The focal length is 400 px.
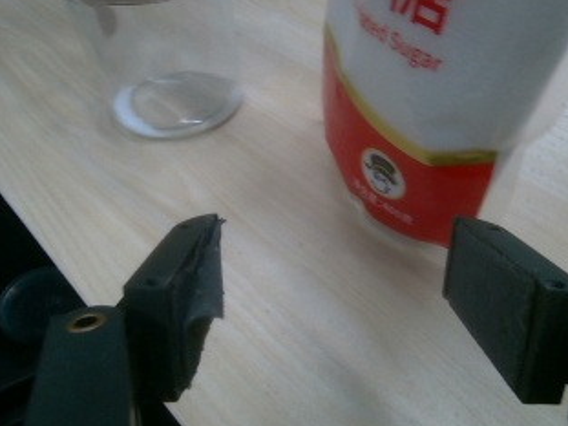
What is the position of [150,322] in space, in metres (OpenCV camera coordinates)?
(-0.023, 0.019, 0.068)

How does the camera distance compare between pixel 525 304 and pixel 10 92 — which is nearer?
pixel 525 304

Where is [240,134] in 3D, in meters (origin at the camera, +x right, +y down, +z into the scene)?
(-0.025, -0.045, 0.229)

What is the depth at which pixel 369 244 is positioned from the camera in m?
0.179

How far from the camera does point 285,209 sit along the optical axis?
7.64 inches

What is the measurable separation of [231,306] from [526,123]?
123mm

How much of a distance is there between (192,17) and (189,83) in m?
0.033

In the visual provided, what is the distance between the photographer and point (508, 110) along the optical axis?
0.351 ft

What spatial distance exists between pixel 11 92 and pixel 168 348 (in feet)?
0.893

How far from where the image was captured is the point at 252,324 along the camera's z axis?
15.9cm

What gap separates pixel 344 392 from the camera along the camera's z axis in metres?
0.141

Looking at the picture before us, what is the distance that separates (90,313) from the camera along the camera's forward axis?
0.223 ft

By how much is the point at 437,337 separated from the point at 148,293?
12.3cm

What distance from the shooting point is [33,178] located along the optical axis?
0.214 m

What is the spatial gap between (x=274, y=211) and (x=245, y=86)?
0.106m

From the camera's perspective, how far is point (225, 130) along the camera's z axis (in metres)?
0.232

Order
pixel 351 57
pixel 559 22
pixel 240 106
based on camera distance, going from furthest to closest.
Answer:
pixel 240 106 > pixel 351 57 > pixel 559 22

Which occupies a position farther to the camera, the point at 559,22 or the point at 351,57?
the point at 351,57

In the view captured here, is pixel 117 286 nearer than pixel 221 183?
Yes

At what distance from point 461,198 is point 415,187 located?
0.053 feet

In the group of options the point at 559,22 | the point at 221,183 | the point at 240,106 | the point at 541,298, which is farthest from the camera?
the point at 240,106

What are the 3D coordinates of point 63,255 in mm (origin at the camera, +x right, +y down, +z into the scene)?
(-100, 19, 183)

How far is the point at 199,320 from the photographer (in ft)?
0.262
